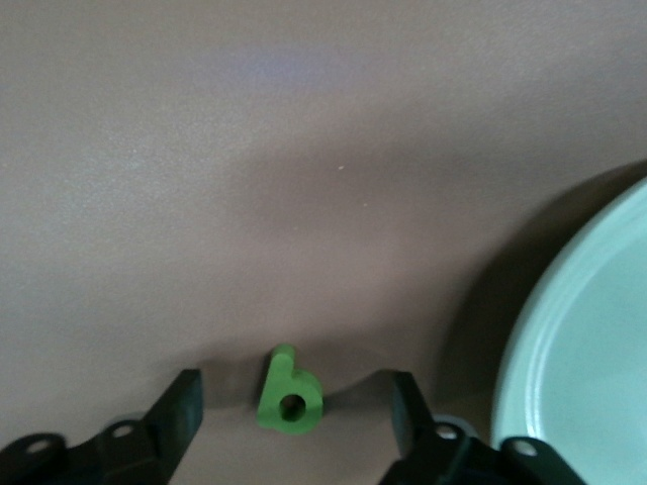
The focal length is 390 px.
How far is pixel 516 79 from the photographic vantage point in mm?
134

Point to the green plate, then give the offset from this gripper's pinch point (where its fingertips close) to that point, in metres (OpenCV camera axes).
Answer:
[586, 364], offset (0.110, -0.014, -0.016)

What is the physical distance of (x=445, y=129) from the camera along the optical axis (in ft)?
0.448

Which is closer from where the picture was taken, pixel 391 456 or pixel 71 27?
pixel 71 27

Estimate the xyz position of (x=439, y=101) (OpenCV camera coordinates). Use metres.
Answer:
(0.039, -0.049, 0.135)

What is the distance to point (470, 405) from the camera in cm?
15.6

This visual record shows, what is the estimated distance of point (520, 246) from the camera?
0.472ft

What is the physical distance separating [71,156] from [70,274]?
0.143 ft

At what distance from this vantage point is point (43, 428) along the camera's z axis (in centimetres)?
15.8

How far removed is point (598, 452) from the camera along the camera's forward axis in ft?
0.511

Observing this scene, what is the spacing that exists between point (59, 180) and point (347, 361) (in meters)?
0.125

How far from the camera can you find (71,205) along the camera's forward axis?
0.460ft

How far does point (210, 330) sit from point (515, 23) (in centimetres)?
15.4

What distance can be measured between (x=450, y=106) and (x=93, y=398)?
0.176 meters

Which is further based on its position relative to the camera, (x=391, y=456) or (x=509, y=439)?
(x=391, y=456)

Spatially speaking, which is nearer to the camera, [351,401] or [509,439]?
[509,439]

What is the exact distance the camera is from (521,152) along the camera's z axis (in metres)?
0.138

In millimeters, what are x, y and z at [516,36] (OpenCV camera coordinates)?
(64, -70, 131)
